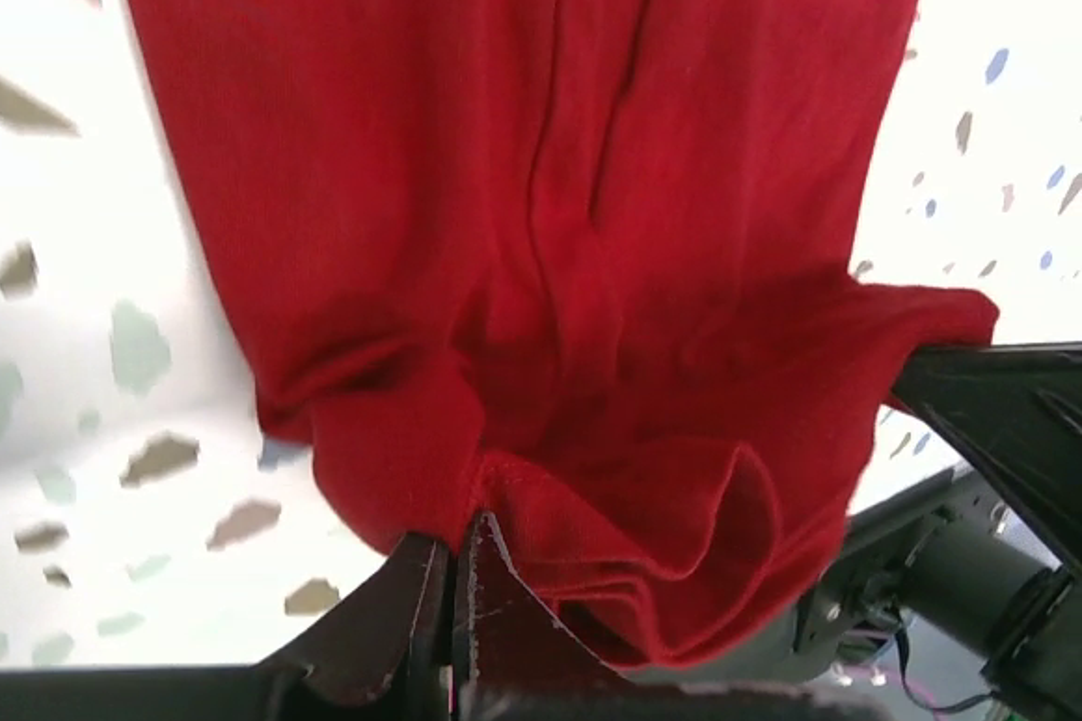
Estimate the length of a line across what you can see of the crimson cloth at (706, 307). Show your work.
Physical span ≈ 20.2 cm
Edges: (224, 307), (991, 307)
Apparent span = 991 - 224 = 767 px
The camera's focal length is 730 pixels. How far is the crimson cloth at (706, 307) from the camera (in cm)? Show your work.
Distance = focal length × physical span / apparent span = 730 × 20.2 / 767 = 19.2 cm
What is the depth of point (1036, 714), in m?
0.345
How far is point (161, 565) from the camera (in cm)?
18.9
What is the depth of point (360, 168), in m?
0.172
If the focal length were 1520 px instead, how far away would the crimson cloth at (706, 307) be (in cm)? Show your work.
Distance = focal length × physical span / apparent span = 1520 × 20.2 / 767 = 40.0 cm
